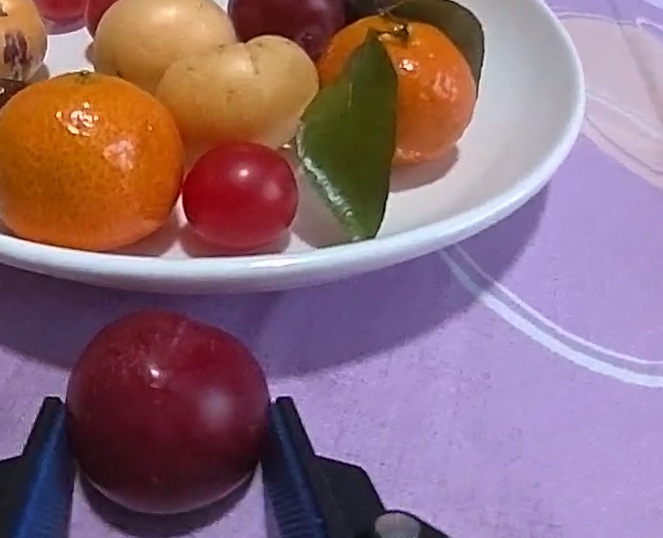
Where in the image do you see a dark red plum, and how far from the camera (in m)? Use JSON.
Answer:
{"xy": [164, 440], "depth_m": 0.097}

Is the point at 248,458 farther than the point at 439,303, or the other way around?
the point at 439,303

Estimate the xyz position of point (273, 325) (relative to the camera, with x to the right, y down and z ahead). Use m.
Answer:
(-0.014, 0.014, 0.149)

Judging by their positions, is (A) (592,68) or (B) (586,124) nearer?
(B) (586,124)

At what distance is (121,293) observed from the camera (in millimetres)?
149

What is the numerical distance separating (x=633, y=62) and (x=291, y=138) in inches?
8.84

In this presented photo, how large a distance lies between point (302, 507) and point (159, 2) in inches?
5.80

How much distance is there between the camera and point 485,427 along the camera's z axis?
0.451 feet

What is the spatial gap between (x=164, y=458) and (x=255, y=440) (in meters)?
0.019

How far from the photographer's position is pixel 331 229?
149 mm

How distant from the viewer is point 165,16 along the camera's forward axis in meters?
0.162

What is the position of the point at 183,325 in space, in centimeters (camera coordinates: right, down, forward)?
(-2.7, 1.0, 10.7)

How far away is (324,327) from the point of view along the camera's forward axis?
0.493 ft

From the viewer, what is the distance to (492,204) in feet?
0.418

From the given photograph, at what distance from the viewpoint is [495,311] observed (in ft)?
0.525

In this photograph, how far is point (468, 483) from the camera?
0.421ft

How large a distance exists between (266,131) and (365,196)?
1.23 inches

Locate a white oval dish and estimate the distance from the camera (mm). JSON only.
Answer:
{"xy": [513, 136], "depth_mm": 178}

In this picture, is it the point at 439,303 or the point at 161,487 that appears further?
the point at 439,303
